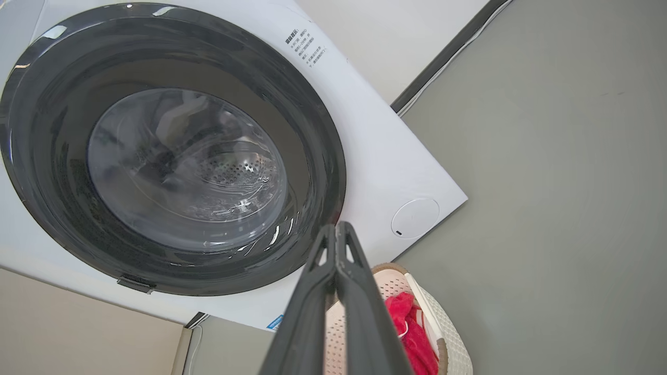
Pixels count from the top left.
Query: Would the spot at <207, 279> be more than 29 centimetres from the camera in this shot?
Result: Yes
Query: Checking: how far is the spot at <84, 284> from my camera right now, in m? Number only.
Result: 1.142
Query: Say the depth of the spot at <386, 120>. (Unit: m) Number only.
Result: 0.405
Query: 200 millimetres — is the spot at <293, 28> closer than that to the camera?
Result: No
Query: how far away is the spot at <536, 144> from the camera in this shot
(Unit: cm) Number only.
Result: 52.1
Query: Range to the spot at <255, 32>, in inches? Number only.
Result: 12.8
